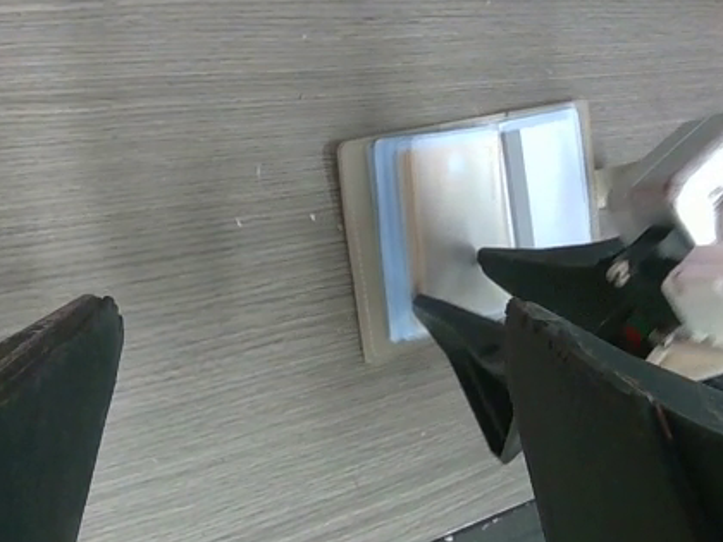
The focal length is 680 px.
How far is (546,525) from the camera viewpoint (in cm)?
12.7

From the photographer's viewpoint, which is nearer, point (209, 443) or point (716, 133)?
point (716, 133)

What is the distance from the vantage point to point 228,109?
10.69 inches

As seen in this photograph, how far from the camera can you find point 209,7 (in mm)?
263

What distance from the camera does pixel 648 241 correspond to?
0.167 metres

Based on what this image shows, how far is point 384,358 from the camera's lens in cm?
32.4

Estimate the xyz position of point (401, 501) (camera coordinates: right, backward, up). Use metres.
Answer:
(0.019, -0.339, -0.113)

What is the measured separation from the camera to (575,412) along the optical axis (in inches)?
4.37

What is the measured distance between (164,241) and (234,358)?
5.8 centimetres

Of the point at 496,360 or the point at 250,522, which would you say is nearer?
the point at 496,360

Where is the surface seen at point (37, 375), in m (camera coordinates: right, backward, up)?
(-0.051, -0.103, -0.016)

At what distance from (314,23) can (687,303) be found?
19.4 centimetres

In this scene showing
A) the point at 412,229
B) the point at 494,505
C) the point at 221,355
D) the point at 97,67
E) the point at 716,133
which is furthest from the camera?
the point at 494,505

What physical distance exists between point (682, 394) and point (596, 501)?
0.023m

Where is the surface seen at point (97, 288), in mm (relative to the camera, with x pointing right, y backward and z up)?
(-101, -253, -7)

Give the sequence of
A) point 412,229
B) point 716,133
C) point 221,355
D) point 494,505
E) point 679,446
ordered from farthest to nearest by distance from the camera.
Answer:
point 494,505, point 412,229, point 221,355, point 716,133, point 679,446

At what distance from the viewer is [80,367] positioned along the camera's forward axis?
0.122 metres

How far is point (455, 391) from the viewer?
349 millimetres

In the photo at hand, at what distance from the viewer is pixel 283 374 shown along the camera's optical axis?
0.975 ft

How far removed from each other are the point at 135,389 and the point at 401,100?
0.174 meters

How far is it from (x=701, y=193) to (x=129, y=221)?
0.637 ft

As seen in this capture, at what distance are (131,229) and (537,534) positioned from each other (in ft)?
0.924

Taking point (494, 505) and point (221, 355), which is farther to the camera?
point (494, 505)
